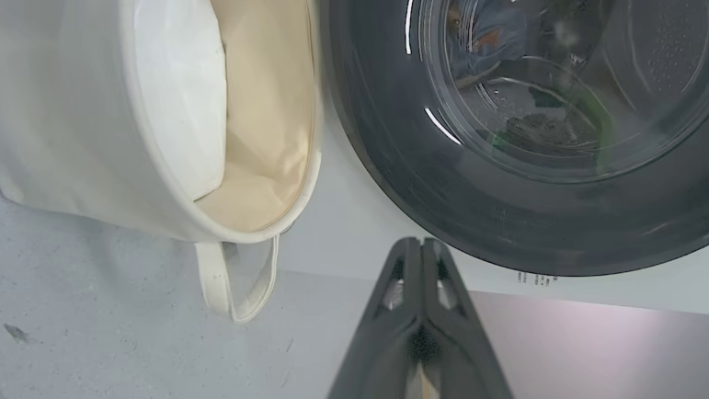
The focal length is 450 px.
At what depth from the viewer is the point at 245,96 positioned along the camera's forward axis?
40.4 cm

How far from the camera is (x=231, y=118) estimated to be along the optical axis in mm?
411

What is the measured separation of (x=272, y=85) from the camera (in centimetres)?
40.0

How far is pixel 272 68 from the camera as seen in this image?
1.294 ft

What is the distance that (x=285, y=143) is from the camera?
1.354 feet

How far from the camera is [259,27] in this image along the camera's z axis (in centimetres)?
38.0
